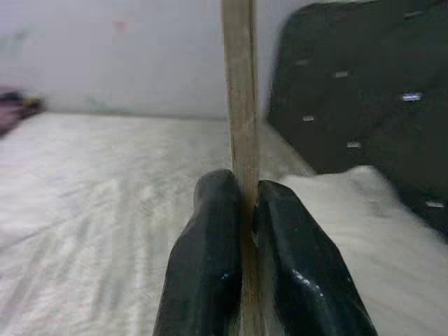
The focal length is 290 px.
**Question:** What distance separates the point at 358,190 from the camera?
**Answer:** ~61.0 centimetres

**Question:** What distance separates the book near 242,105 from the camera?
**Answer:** ~8.8 centimetres

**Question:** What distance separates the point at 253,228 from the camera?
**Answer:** ~9.6 centimetres

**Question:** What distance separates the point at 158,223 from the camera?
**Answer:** ~69.5 centimetres

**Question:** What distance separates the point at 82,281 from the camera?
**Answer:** ~53.2 centimetres

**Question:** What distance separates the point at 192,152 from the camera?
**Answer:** ~105.3 centimetres

